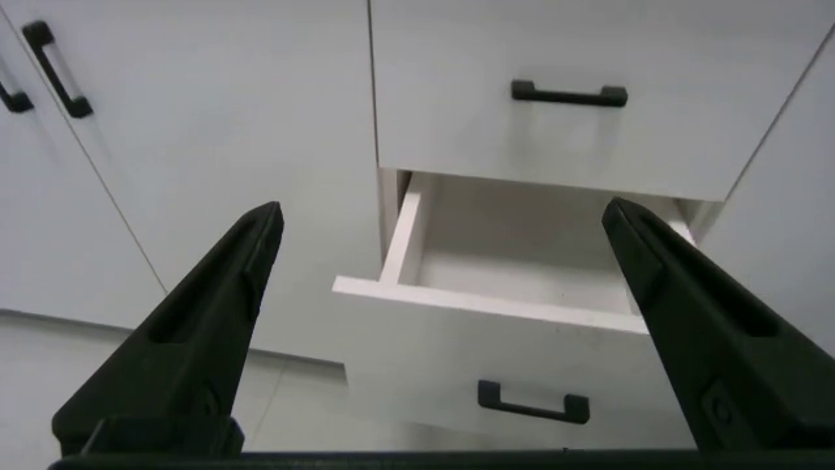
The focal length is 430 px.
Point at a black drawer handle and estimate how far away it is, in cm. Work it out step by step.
Position in the image: (613, 95)
Opposite edges: (511, 90), (627, 97)
Size in the image = sqrt((627 - 511)**2 + (97 - 90)**2) = 116 px
True size ~ 10.2 cm
Depth = focal length * true size / size in the image = 430 * 10.2 / 116 = 37.8 cm
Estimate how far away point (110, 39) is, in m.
0.429
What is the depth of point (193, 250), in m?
0.618
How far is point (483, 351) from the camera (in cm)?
36.3
